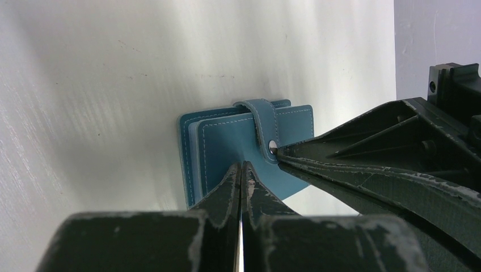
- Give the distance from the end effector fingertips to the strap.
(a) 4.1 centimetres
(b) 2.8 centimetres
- a
